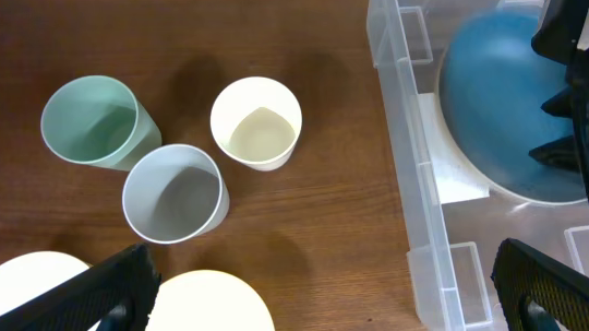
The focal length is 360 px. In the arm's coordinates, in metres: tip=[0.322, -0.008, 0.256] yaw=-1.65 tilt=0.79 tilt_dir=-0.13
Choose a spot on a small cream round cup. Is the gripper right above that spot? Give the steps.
Small cream round cup: at (173, 192)
Going straight down, the gripper lands at: (314, 257)
Error right in the image ~ -0.138 m
Error up in the image ~ 0.058 m
Image right, in the arm's axes = (cos(yaw), sin(yaw)) = (cos(-1.65), sin(-1.65)) = (-0.079, -0.997)
Image up, in the arm's axes = (-sin(yaw), cos(yaw)) = (0.997, -0.079)
Move = error right * image right + error up * image up = -0.138 * (-0.079, -0.997) + 0.058 * (0.997, -0.079) = (0.069, 0.133) m
Goal = tip + move = (0.322, -0.008) + (0.069, 0.133) = (0.391, 0.125) m
Distance to move = sqrt(0.069**2 + 0.133**2) = 0.150 m
Lined up (within 0.02 m)? 0.150 >= 0.02, so no
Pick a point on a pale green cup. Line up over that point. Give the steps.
Pale green cup: at (101, 133)
Going straight down, the gripper lands at: (314, 257)
Error right in the image ~ -0.215 m
Error up in the image ~ 0.113 m
Image right, in the arm's axes = (cos(yaw), sin(yaw)) = (cos(-1.65), sin(-1.65)) = (-0.079, -0.997)
Image up, in the arm's axes = (-sin(yaw), cos(yaw)) = (0.997, -0.079)
Move = error right * image right + error up * image up = -0.215 * (-0.079, -0.997) + 0.113 * (0.997, -0.079) = (0.130, 0.205) m
Goal = tip + move = (0.322, -0.008) + (0.130, 0.205) = (0.452, 0.197) m
Distance to move = sqrt(0.130**2 + 0.205**2) = 0.243 m
Lined up before the move (within 0.02 m)? 0.243 >= 0.02, so no
